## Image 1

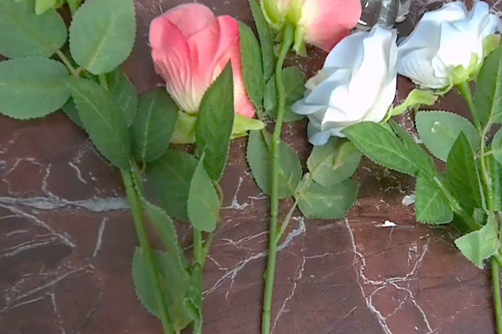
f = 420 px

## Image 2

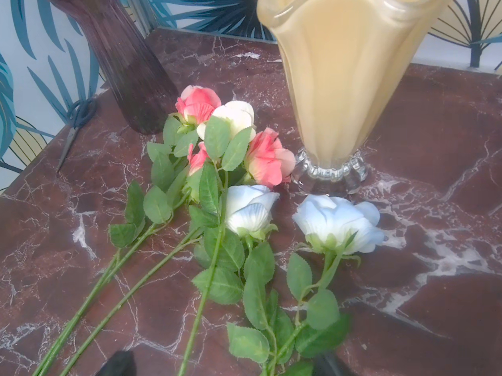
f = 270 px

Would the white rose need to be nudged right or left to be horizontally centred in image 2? Left
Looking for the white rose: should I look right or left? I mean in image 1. Right
